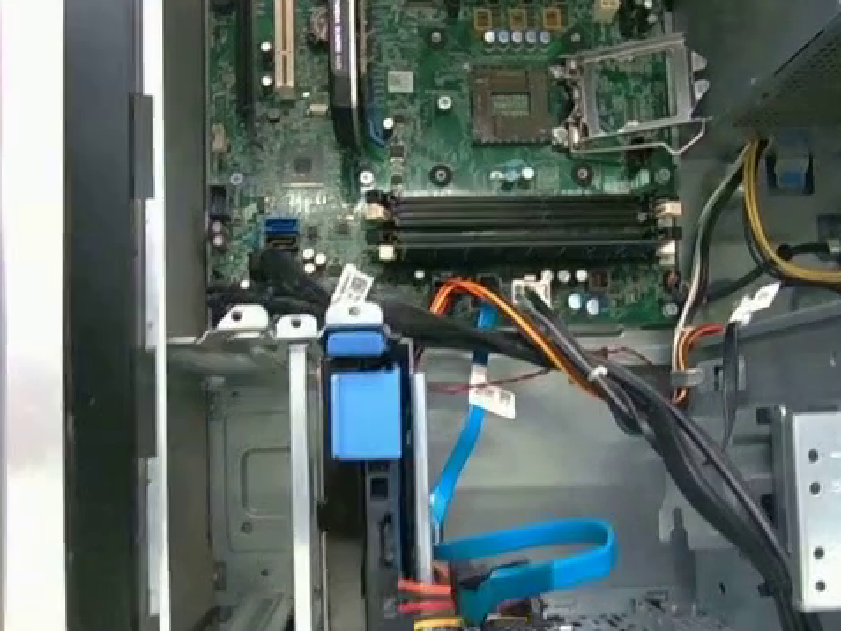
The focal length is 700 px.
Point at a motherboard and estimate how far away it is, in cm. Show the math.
Location: (431, 117)
Opposite edges: (207, 140), (681, 140)
Apparent span = 681 − 207 = 474 px
Actual span ≈ 24.3 cm
Depth = focal length × actual span / apparent span = 700 × 24.3 / 474 = 35.9 cm
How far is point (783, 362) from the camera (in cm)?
28.1
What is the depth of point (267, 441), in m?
0.367
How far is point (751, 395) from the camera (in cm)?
30.5
